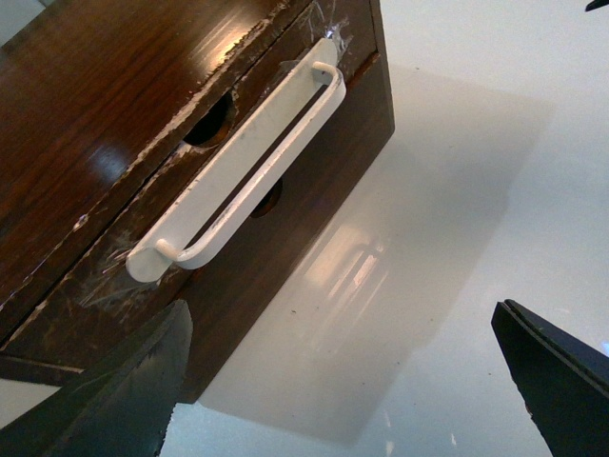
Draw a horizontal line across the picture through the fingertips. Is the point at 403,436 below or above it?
Below
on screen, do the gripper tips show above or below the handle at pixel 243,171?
Below
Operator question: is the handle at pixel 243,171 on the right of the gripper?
Nope
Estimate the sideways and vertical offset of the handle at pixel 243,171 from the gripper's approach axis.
4.8 centimeters to the left and 2.0 centimeters down
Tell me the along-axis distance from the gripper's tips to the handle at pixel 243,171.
15.8 centimeters
